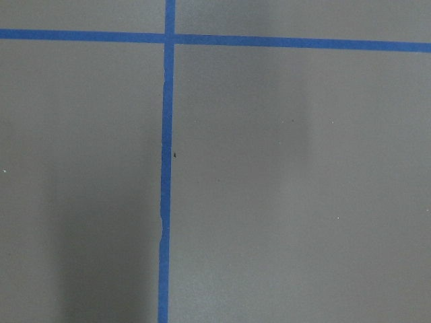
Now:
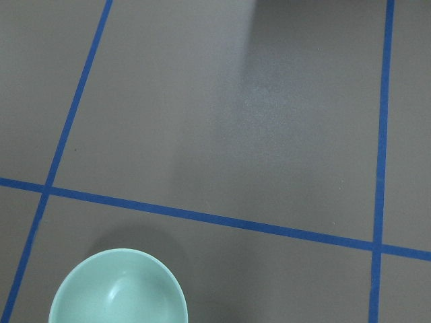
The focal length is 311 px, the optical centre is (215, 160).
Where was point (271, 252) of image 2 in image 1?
[54, 61]
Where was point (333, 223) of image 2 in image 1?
[121, 19]
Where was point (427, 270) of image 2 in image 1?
[224, 56]
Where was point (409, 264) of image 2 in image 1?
[205, 52]
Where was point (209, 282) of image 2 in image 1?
out of view
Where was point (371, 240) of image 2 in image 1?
[162, 32]
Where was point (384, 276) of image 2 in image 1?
[180, 68]
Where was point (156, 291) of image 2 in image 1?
out of view
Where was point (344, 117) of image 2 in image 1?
out of view
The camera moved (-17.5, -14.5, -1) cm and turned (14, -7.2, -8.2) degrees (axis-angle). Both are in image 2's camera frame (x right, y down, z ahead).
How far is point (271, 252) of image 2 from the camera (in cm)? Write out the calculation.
Same point in image 1: (54, 61)
Lens distortion: small
With the camera's turn undone = (54, 61) rotated by (-14, 7.2, 8.2) degrees = (116, 126)
Parallax in x = 116 - 271 = -155 px
Pixels from centre = 116 - 215 = -99 px
Depth = (focal length × move right - pixels from centre × move ahead) / parallax = (311 × (-17.5) - (-99) × (-1)) / (-155) = (-5442.5 - 99) / (-155) = -5541.5 / (-155) = 35.8 cm
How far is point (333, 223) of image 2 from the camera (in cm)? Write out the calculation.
Same point in image 1: (121, 19)
Lens distortion: small
With the camera's turn undone = (121, 19) rotated by (-14, 7.2, 8.2) degrees = (181, 97)
Parallax in x = 181 - 333 = -152 px
Pixels from centre = 181 - 215 = -34 px
Depth = (focal length × move right - pixels from centre × move ahead) / parallax = (311 × (-17.5) - (-34) × (-1)) / (-152) = (-5442.5 - 34) / (-152) = -5476.5 / (-152) = 36.0 cm
